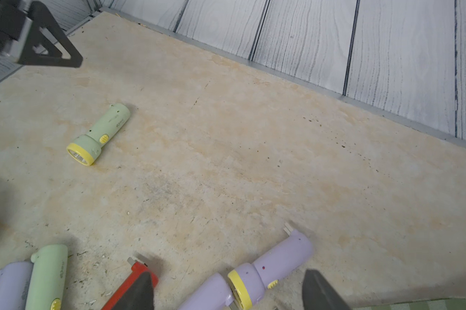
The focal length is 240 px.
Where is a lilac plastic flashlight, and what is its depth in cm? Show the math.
Position in the image: (282, 253)
Endpoints: (233, 295), (306, 237)
Size in the image = √((306 − 233)² + (295 − 237)²) = 93 px
Actual size ≈ 11.9 cm
Depth = focal length × actual size ÷ size in the image = 240 × 11.9 ÷ 93 = 30.7 cm
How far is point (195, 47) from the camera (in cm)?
59.1
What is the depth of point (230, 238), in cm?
35.7
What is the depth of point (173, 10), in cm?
59.2
